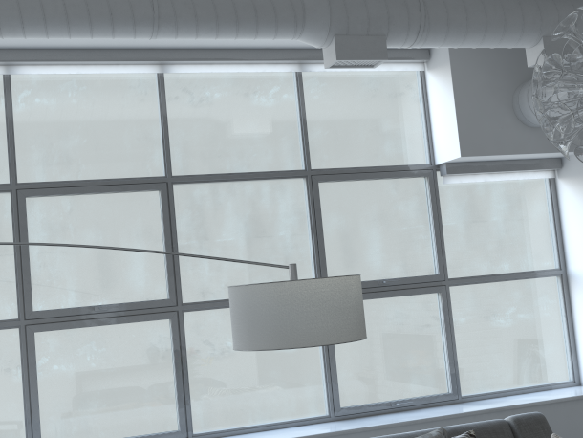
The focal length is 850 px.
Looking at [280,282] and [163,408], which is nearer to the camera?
[280,282]

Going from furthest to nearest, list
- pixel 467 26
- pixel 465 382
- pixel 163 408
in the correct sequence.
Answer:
pixel 465 382
pixel 163 408
pixel 467 26

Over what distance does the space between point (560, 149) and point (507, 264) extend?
24627mm

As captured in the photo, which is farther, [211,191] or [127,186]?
[211,191]

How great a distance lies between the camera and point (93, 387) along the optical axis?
19537 mm

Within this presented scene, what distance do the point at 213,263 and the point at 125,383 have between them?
13.8 ft

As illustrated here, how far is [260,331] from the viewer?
8.40 feet

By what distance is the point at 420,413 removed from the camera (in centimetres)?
531

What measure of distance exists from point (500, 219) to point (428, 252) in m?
2.70

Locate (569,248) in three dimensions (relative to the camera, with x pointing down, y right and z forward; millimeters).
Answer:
(200, 1907, 5949)

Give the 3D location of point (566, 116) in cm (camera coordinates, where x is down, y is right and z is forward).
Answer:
(-30, 79, 249)

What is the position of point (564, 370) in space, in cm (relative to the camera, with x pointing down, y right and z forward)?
(487, 877, 2788)

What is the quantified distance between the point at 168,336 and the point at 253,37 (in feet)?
56.6

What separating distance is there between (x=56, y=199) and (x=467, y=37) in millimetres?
16679

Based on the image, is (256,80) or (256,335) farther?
(256,80)

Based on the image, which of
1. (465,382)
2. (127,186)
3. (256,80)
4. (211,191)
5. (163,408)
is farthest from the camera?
(465,382)

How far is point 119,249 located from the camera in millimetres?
2884

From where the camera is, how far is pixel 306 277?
2436cm

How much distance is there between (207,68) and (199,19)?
104cm

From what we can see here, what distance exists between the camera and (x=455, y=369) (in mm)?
5613

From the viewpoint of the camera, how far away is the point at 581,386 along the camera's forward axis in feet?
19.3

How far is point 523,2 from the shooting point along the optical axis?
15.7 ft

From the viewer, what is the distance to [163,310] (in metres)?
4.99
